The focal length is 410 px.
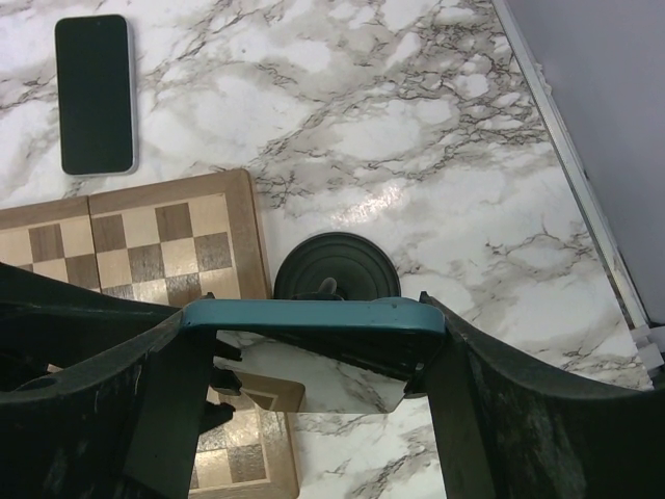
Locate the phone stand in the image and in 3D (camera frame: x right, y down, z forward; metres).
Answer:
(336, 267), at (0.001, 0.014, 0.358)

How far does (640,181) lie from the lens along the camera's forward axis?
34.3 cm

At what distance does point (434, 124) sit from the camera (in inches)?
14.56

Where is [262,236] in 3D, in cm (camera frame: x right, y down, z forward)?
(-6.5, -1.4, 36.4)

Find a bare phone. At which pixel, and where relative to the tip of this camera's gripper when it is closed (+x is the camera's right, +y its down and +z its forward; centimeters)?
(96, 94), offset (-21.5, -16.6, 22.5)

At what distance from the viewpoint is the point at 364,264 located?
0.357 metres

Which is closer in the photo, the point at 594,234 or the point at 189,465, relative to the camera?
the point at 189,465

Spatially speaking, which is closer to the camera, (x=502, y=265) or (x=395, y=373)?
(x=395, y=373)

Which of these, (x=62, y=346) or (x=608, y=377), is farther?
(x=608, y=377)

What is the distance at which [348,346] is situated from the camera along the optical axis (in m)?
0.112

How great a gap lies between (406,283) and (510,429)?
1.001 ft

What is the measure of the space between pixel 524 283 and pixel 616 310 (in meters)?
0.086

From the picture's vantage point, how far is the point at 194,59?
0.379 meters

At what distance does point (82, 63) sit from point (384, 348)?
0.413 meters

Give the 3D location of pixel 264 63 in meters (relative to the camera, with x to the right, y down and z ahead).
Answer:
(-0.066, -0.174, 0.376)

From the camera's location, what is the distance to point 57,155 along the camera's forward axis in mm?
383

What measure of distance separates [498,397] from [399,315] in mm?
33

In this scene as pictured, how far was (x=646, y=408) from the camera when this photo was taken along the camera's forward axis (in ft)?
0.133

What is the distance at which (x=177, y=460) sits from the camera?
0.358 ft
